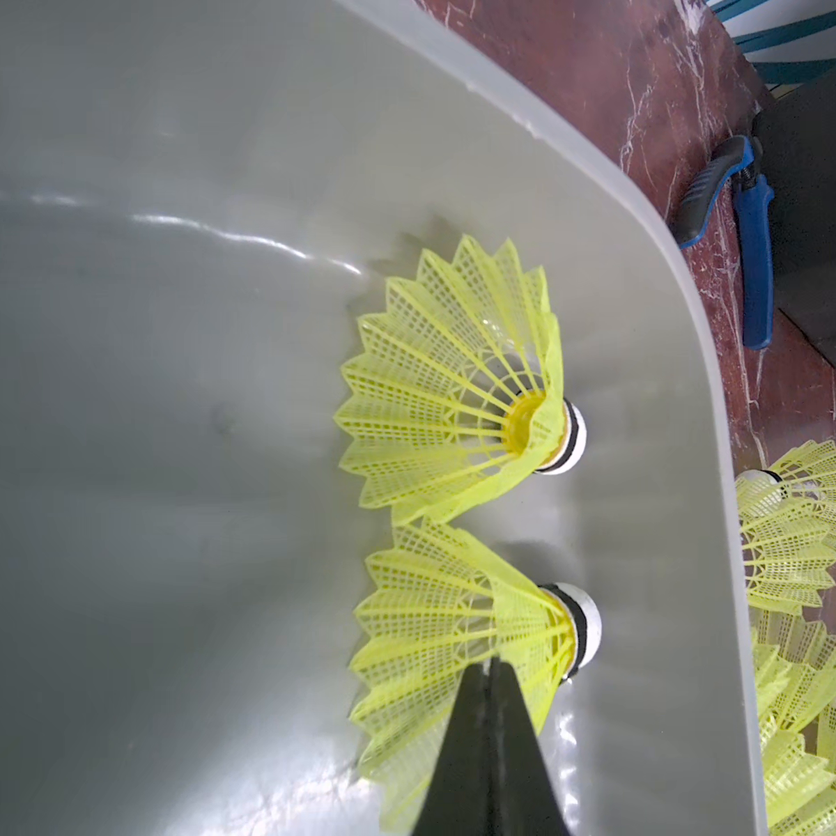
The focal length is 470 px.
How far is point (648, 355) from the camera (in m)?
0.148
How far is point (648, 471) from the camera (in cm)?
15.5
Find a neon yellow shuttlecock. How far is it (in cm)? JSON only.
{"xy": [787, 555], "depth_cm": 20.9}
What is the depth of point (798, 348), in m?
0.398
